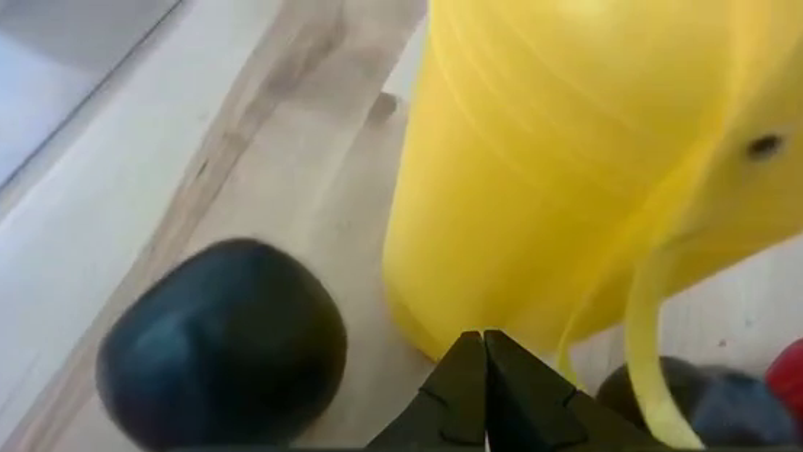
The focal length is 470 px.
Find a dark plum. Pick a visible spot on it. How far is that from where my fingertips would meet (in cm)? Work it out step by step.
Where the fingertips would meet: pixel (484, 348), depth ≈ 11.0 cm
Dark plum: pixel (222, 346), depth ≈ 10.0 cm
Ahead = object depth - fingertip depth = 10.0 - 11.0 = -1.0 cm
Right of the fingertips ≈ -5.7 cm
Down from the fingertips ≈ -0.2 cm
Distance = √(ahead² + right² + down²) = √((-1.0)² + (-5.7)² + (-0.2)²) = 5.8 cm
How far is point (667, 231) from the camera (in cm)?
7.8
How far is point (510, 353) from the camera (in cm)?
9.2
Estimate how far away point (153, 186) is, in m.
0.164
